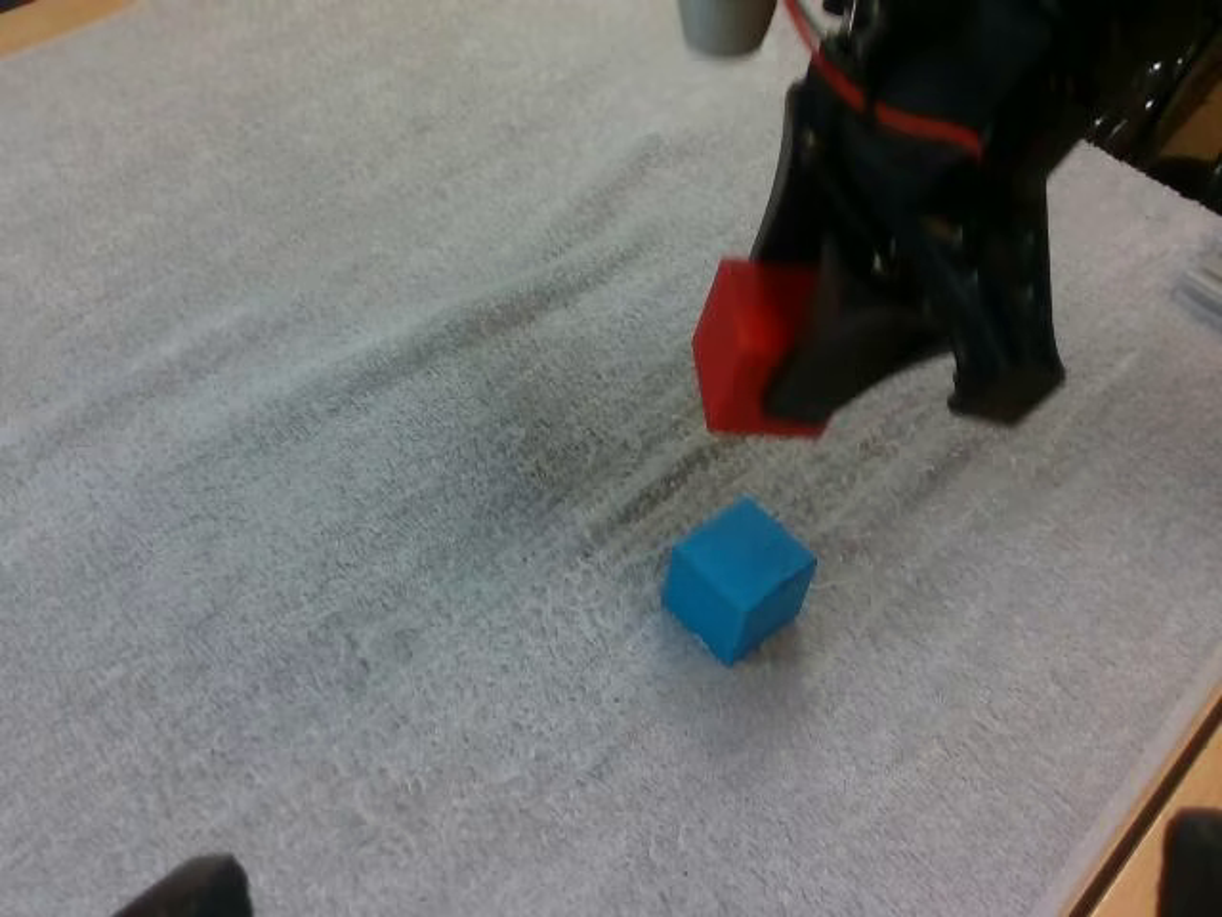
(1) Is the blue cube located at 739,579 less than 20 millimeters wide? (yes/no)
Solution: No
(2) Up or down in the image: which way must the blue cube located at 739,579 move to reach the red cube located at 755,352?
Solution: Up
